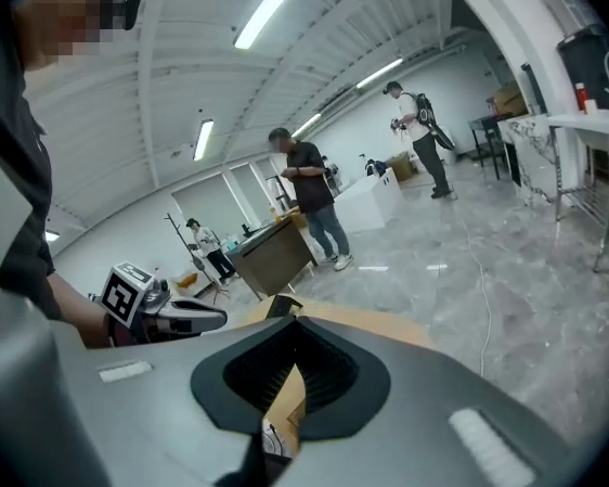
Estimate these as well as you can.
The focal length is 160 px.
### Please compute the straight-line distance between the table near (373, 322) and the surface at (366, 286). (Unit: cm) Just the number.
86.5

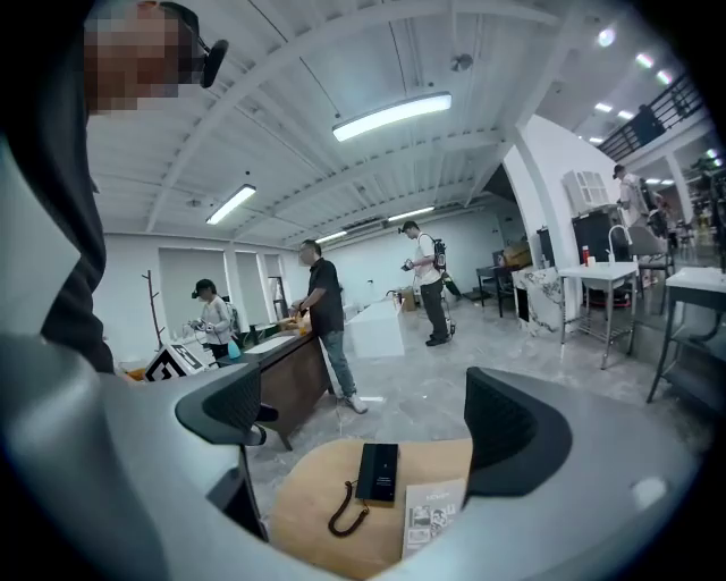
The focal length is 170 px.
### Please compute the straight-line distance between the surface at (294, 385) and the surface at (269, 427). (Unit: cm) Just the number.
36.0

